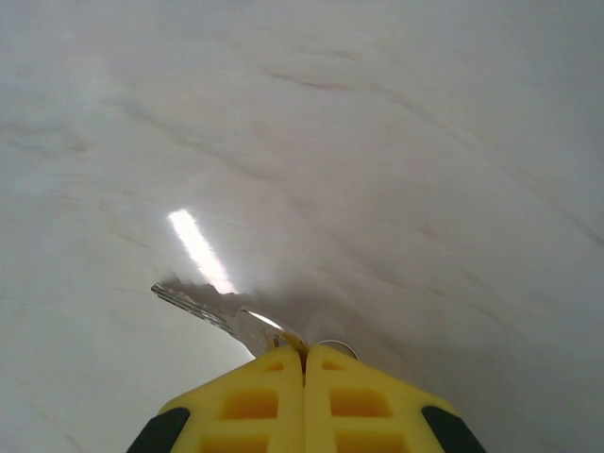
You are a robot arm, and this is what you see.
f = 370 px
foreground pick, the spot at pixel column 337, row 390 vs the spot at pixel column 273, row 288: the spot at pixel column 337, row 390
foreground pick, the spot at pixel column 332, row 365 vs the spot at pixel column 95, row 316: the spot at pixel column 332, row 365
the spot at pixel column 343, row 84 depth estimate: 96 millimetres
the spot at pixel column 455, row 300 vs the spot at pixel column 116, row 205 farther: the spot at pixel column 116, row 205
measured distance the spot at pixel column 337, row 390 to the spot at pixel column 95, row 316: 86 millimetres
